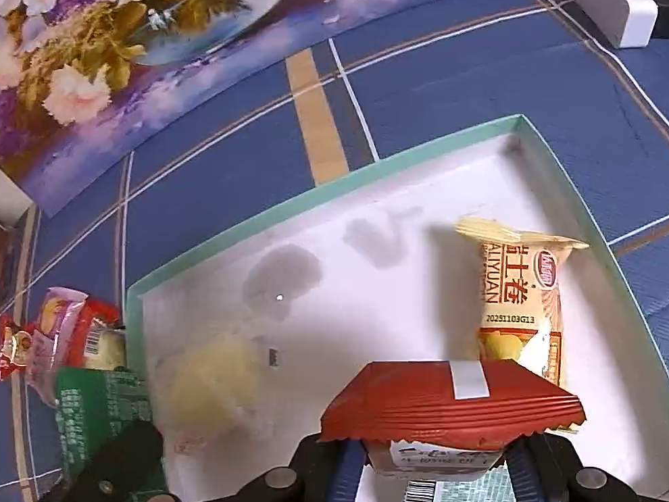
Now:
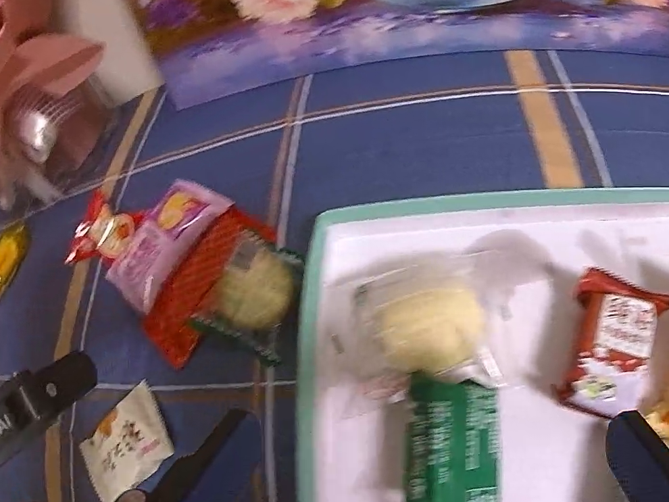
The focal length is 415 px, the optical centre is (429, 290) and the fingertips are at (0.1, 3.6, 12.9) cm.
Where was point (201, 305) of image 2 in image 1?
[80, 389]
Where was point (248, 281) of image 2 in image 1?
[99, 360]
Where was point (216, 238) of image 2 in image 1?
[82, 329]
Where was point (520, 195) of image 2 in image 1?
[281, 209]
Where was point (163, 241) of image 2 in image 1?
[48, 344]
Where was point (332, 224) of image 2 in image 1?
[140, 295]
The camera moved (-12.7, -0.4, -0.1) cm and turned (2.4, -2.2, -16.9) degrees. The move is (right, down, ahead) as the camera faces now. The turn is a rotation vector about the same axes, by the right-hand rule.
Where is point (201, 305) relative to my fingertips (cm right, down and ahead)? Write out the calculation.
Match in image 1: (80, 389)
Lens distortion: too large to triangulate
Estimated depth ~ 25.0 cm
Right of the camera ~ -15.4 cm
Down from the camera ~ 1.1 cm
From the fingertips = (right, down, depth) - fingertips = (-15.4, 1.1, 25.0) - (0.1, 3.6, 12.9) = (-15.5, -2.5, 12.1) cm
Between the fingers? no
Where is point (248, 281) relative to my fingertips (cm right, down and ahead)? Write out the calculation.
Match in image 1: (99, 360)
Lens distortion: too large to triangulate
Estimated depth ~ 23.9 cm
Right of the camera ~ -11.2 cm
Down from the camera ~ -0.6 cm
From the fingertips = (right, down, depth) - fingertips = (-11.2, -0.6, 23.9) - (0.1, 3.6, 12.9) = (-11.3, -4.2, 11.0) cm
Between the fingers? no
